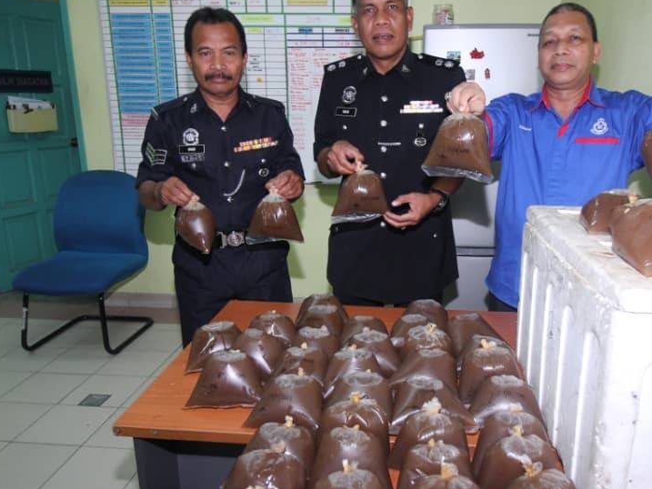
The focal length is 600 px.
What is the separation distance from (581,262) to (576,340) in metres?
0.13

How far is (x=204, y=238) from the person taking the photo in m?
1.94

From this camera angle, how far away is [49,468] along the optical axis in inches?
97.2

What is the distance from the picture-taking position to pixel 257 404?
123 cm

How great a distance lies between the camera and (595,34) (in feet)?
5.70

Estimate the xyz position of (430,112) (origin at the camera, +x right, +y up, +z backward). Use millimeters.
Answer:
(384, 480, -2177)

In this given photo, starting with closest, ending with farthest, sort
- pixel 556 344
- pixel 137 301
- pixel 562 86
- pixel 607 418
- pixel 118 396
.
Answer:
pixel 607 418, pixel 556 344, pixel 562 86, pixel 118 396, pixel 137 301

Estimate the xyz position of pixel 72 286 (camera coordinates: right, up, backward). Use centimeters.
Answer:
(-139, -24, -339)

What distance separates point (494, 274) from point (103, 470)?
1.75 metres

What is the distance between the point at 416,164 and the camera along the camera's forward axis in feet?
7.23

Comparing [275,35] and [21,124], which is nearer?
[275,35]

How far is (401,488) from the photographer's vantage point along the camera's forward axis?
0.93 m

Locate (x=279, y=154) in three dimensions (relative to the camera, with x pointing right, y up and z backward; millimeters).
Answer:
(-181, 355, -2419)

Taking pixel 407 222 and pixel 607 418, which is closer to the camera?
pixel 607 418

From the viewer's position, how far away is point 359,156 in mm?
1904

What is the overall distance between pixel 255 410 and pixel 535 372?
59 cm

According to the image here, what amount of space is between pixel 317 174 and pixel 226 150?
5.31 feet

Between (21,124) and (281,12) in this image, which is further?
(21,124)

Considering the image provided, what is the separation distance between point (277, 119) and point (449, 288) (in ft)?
4.81

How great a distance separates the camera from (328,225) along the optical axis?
4.02m

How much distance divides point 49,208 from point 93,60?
1.54 metres

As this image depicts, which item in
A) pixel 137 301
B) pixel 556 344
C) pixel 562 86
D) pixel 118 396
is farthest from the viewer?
pixel 137 301

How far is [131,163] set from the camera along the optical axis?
4.18 meters
